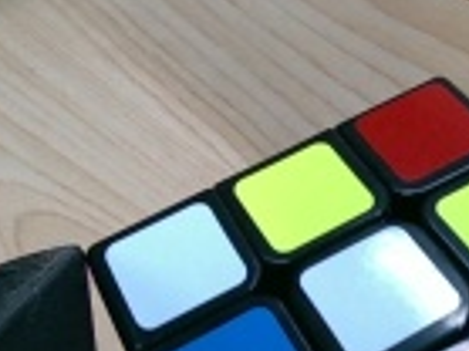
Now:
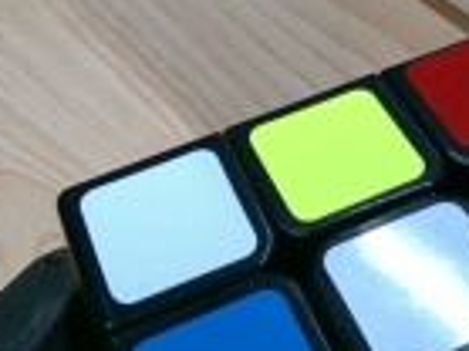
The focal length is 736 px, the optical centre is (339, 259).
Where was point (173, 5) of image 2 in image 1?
[214, 27]
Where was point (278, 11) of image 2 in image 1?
[326, 27]
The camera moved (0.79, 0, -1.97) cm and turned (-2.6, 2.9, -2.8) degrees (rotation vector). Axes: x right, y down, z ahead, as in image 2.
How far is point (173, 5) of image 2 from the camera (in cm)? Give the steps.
Match in image 1: (214, 27)
Lens distortion: small
With the camera's turn undone = (214, 27) rotated by (2.6, -2.9, 2.8) degrees = (186, -20)
Parallax in y = -20 − 5 = -25 px
Pixels from centre = -20 − 259 = -279 px
Depth = (focal length × move down − pixels from centre × move ahead) / parallax = (736 × 0 − (-279) × (-1.97)) / (-25) = (0 − 549.63) / (-25) = -549.63 / (-25) = 22.0 cm
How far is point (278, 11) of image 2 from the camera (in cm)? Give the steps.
Match in image 1: (326, 27)
Lens distortion: small
With the camera's turn undone = (326, 27) rotated by (2.6, -2.9, 2.8) degrees = (301, -12)
Parallax in x = 301 − 278 = 23 px
Pixels from centre = 301 − 339 = -38 px
Depth = (focal length × move right − pixels from centre × move ahead) / parallax = (736 × 0.79 − (-38) × (-1.97)) / 23 = (581.44 − 74.86) / 23 = 506.58 / 23 = 22.0 cm
